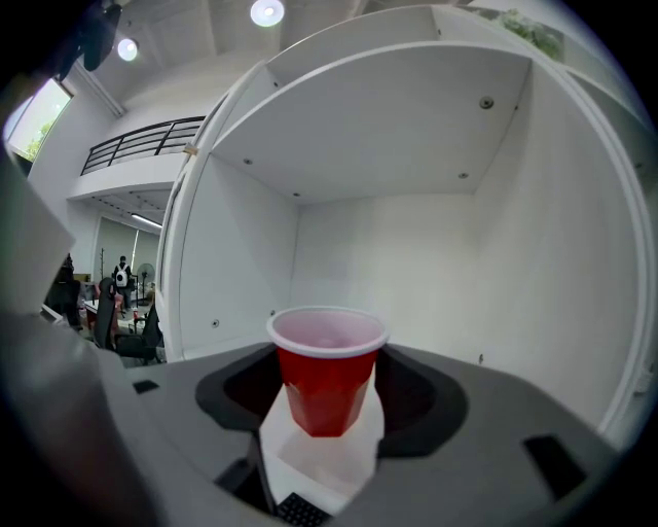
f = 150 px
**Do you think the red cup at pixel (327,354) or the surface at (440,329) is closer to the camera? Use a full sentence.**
The red cup at pixel (327,354) and the surface at (440,329) differ in depth, and the closer of them is the red cup at pixel (327,354).

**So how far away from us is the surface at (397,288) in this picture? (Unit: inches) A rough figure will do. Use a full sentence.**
The surface at (397,288) lies at roughly 11 in from the camera.

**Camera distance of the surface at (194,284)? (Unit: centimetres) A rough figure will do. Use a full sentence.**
In this image, the depth of the surface at (194,284) is roughly 19 cm.

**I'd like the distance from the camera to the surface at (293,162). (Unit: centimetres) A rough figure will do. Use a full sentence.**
The camera sees the surface at (293,162) at a depth of 22 cm.

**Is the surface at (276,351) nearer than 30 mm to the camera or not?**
No.

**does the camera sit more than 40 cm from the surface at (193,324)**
No.

